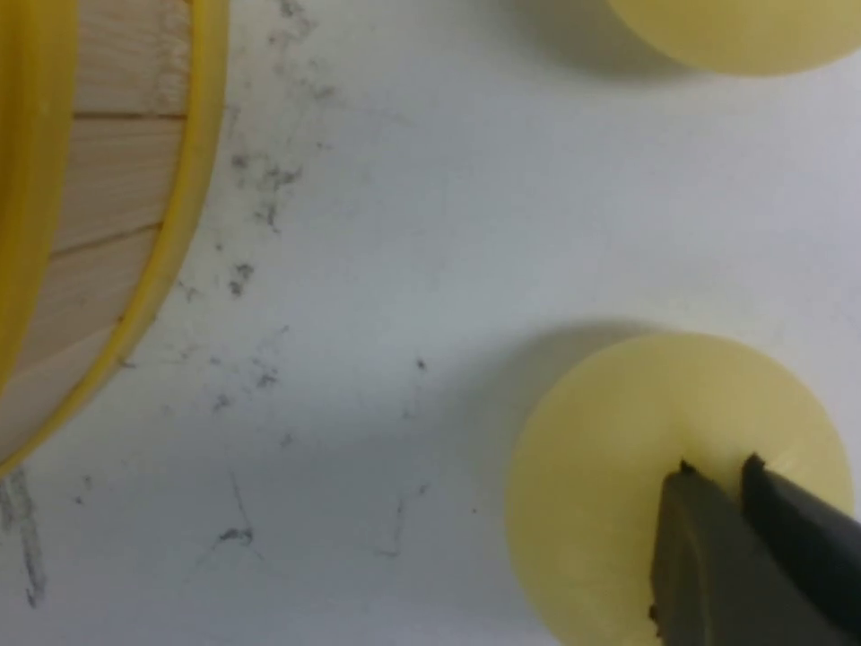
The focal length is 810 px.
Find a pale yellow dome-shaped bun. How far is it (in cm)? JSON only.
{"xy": [674, 397], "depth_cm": 11.9}
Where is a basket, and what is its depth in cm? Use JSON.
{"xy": [9, 171], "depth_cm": 8.6}
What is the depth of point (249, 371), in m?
0.154
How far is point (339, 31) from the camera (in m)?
0.138
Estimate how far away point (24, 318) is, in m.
0.097
